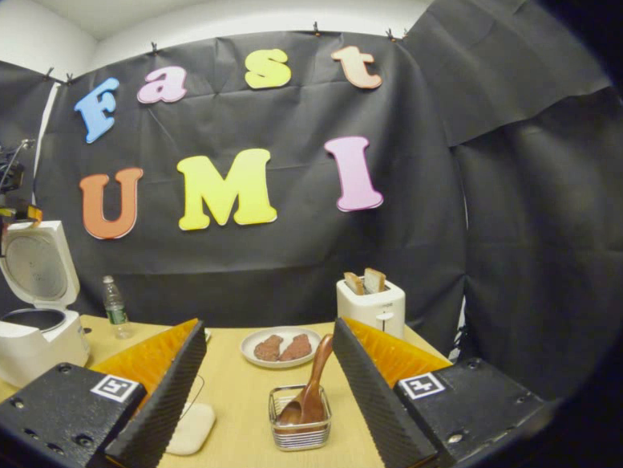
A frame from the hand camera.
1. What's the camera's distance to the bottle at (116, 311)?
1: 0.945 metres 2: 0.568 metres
2
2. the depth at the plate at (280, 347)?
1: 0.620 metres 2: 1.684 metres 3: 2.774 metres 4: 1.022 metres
1
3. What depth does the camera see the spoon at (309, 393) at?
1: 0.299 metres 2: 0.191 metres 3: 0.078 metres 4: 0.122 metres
1
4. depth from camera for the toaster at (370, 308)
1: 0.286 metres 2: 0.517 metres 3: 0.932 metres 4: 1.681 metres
2
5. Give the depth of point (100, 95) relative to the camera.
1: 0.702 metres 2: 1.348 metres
1
